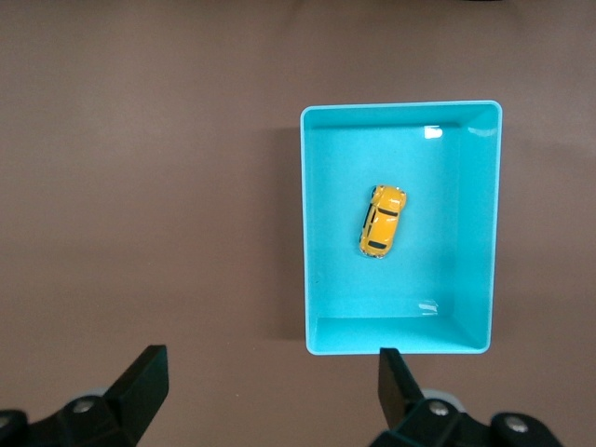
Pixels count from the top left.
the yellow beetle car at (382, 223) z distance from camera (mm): 514
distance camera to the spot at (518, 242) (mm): 544
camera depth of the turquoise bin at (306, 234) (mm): 452
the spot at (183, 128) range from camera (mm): 544
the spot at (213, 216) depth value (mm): 561
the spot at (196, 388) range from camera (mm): 602
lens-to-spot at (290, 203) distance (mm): 553
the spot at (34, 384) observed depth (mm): 614
